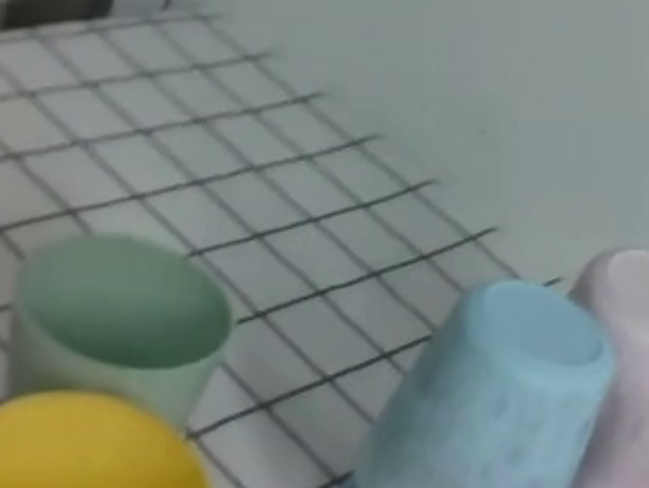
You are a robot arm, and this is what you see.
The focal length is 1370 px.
<question>Is the gap between the camera and pixel (377, 480) smaller than 34 inches? Yes or no?</question>
<answer>yes</answer>
<question>For this image, determine the depth of pixel (477, 32). Use inches. Answer in a sentence.</question>
<answer>It's about 28.3 inches away.</answer>
<question>What is the distance between the camera and pixel (400, 112), in inches? Tell me briefly.</question>
<answer>Looks like 30.4 inches.</answer>
